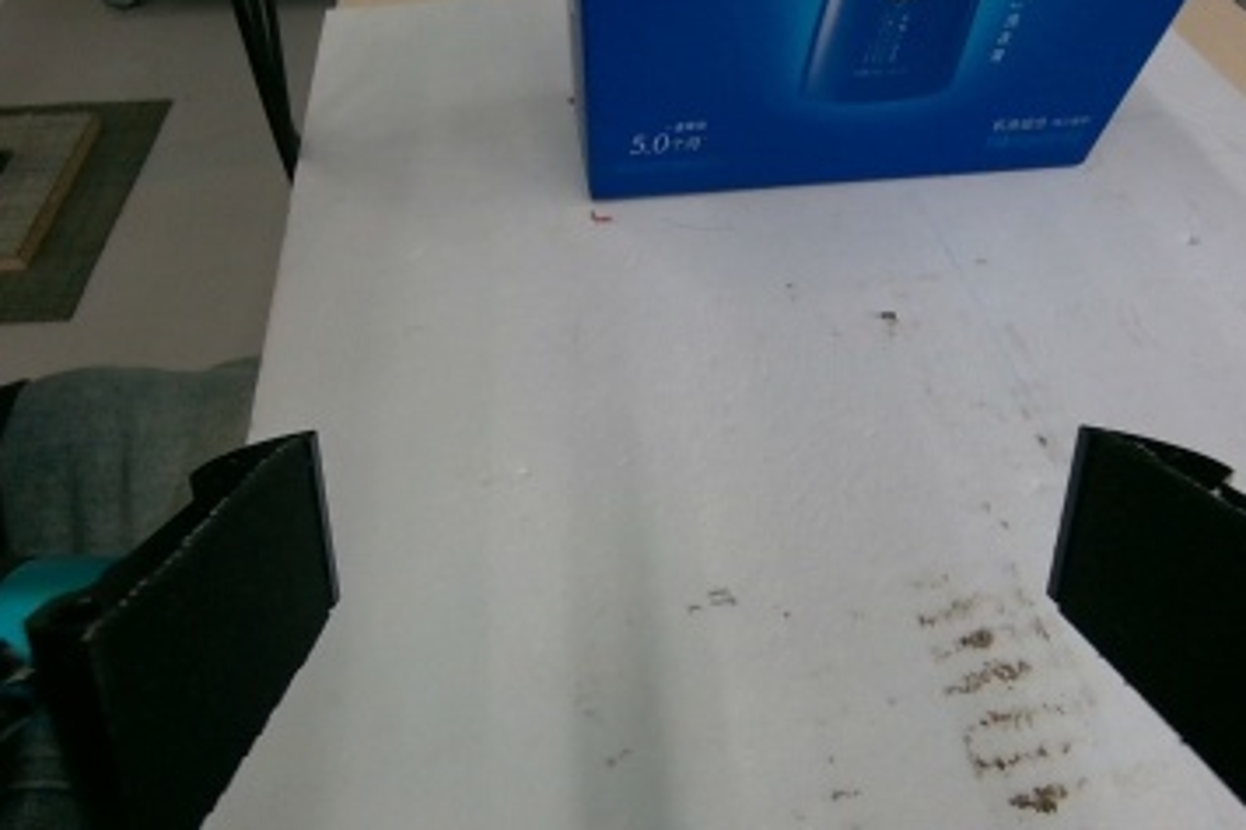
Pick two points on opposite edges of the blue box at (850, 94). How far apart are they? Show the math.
Real span ≈ 24.5 cm
Edges: (579, 94), (1121, 94)
Span in the image = 1121 − 579 = 542 px
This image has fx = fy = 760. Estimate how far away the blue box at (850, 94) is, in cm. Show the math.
Distance = focal length × real span ÷ span in the image = 760 × 24.5 ÷ 542 = 34.4 cm
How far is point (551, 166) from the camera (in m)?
0.38
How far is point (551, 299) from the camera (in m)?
0.33
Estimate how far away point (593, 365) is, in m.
0.30
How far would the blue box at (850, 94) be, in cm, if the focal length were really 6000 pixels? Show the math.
Distance = focal length × real span ÷ span in the image = 6000 × 24.5 ÷ 542 = 271.2 cm
